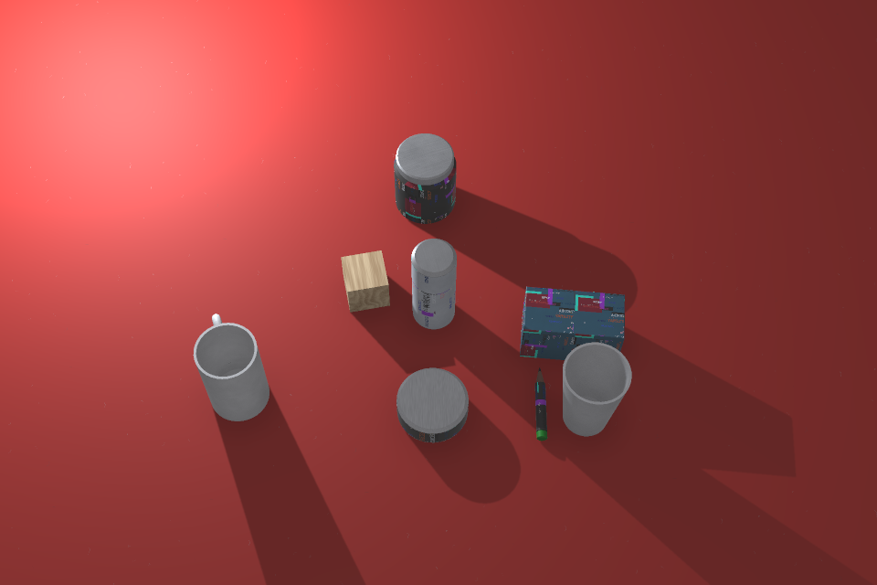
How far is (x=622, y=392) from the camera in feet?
4.110

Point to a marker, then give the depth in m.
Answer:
[541,408], 1.354 m

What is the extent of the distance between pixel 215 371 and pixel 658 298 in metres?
0.561

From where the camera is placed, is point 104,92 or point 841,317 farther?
point 104,92

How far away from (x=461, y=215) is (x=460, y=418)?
31.0cm

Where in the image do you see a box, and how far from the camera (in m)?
(569, 321), 1.350 m

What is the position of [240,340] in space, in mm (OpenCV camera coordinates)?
(-230, 56, 1322)

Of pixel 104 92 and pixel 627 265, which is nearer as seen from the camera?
pixel 627 265

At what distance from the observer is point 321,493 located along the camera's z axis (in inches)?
51.66

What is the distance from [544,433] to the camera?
133.8 cm

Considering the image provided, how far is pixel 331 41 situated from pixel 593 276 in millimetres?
537

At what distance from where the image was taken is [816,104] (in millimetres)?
1609

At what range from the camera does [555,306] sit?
4.461 feet

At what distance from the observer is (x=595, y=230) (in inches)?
59.00

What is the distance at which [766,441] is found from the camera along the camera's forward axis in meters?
1.348

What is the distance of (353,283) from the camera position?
1.395 metres

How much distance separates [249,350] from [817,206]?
2.540 ft

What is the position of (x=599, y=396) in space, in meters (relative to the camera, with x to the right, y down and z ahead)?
(0.193, 0.124, 1.360)

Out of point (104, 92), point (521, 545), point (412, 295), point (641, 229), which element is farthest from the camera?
point (104, 92)
